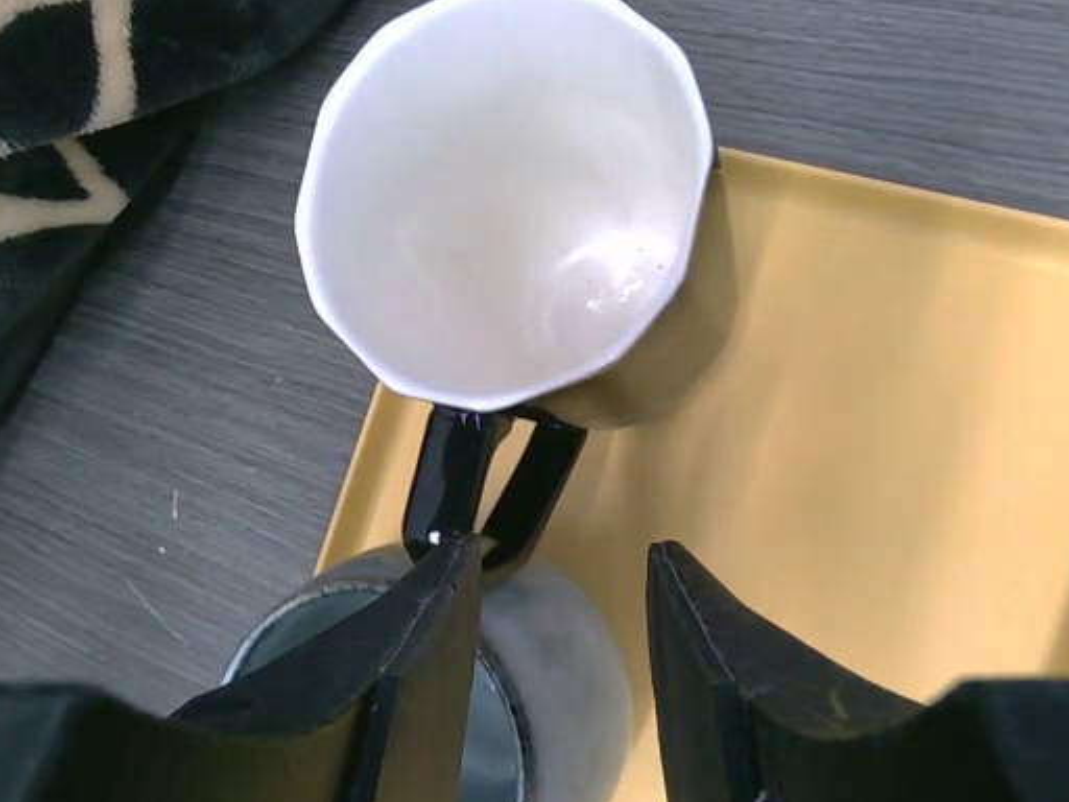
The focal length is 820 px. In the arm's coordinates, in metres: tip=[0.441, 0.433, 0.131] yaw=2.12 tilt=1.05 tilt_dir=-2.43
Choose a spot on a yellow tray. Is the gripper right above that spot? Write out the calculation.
Yellow tray: pixel (915, 452)
Going straight down, the gripper lands at: (665, 566)
Offset right in the image ≈ 0.073 m
Offset up in the image ≈ 0.031 m
Image right, in the arm's axes = (cos(yaw), sin(yaw)) = (cos(2.12), sin(2.12)) = (-0.522, 0.853)
Image up, in the arm's axes = (-sin(yaw), cos(yaw)) = (-0.853, -0.522)
Move = offset right × image right + offset up × image up = 0.073 × (-0.522, 0.853) + 0.031 × (-0.853, -0.522) = (-0.065, 0.046) m
Goal = tip + move = (0.441, 0.433) + (-0.065, 0.046) = (0.376, 0.479) m
Distance to move = √((-0.065)² + 0.046²) = 0.080 m
Lined up (within 0.02 m)? 0.080 ≥ 0.02, so no
